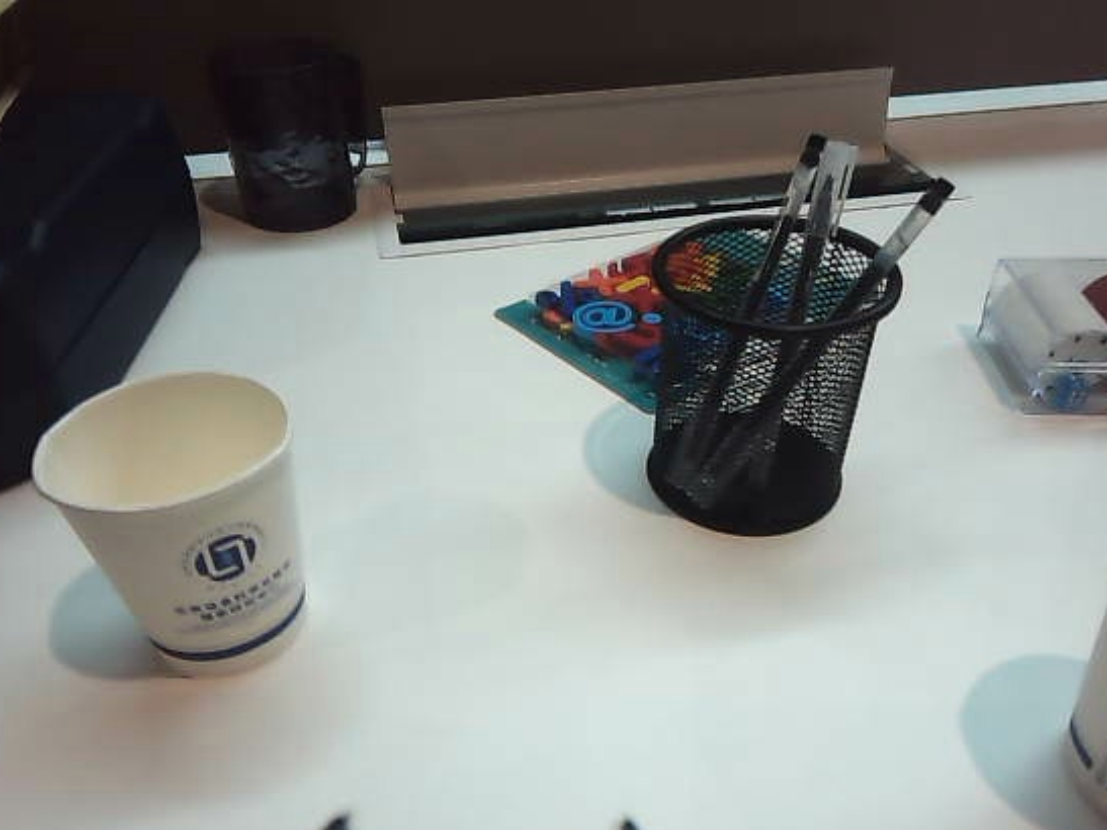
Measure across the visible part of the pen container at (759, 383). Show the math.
True size ≈ 11.1 cm
Opposite edges: (730, 530), (780, 257)
Apparent size = √((780 − 730)² + (530 − 257)²) = 278 px
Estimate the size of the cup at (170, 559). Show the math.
True size ≈ 9.9 cm
Opposite edges: (155, 379), (180, 672)
Apparent size = √((180 − 155)² + (672 − 379)²) = 294 px
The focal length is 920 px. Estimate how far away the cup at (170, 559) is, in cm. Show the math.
Depth = focal length × true size ÷ apparent size = 920 × 9.9 ÷ 294 = 31.0 cm
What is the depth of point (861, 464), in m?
0.406
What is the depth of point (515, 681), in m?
0.317
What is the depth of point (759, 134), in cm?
67.6
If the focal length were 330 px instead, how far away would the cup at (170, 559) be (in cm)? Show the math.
Depth = focal length × true size ÷ apparent size = 330 × 9.9 ÷ 294 = 11.1 cm
